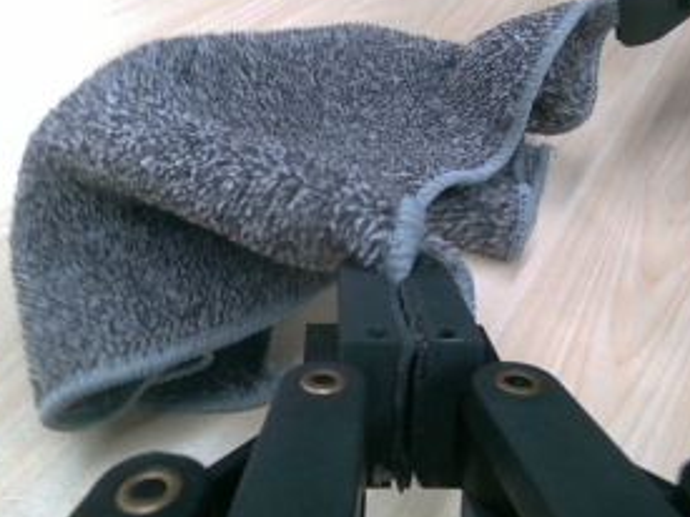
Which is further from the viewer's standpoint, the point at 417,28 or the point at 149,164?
the point at 417,28

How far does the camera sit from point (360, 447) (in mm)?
61

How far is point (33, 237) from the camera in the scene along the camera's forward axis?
13.6 cm

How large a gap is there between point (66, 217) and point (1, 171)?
9.1 centimetres

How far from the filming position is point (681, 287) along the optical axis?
0.702 ft

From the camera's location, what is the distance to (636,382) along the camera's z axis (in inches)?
7.34

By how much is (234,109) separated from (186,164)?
0.224 ft

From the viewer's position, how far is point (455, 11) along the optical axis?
31.4 centimetres

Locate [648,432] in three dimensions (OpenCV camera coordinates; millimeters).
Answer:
(98, 56, 176)

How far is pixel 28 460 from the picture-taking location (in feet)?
0.478

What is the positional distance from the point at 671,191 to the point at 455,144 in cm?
11.7

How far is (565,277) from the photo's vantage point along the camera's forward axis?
20.9cm

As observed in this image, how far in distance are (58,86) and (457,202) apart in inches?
6.99

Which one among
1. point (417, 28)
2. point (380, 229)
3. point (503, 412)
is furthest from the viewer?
point (417, 28)

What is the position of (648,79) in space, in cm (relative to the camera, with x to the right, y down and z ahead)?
(16.6, -9.8, 30.0)

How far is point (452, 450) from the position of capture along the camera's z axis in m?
0.081

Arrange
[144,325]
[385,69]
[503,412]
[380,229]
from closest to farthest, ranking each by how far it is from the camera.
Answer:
[503,412], [380,229], [144,325], [385,69]

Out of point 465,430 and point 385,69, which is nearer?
point 465,430

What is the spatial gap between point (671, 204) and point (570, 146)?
0.050m

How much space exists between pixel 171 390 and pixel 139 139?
74mm

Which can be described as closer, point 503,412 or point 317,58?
point 503,412

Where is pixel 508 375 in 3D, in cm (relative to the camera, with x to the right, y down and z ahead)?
(2.2, 1.6, 7.4)

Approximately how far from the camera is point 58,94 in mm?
231
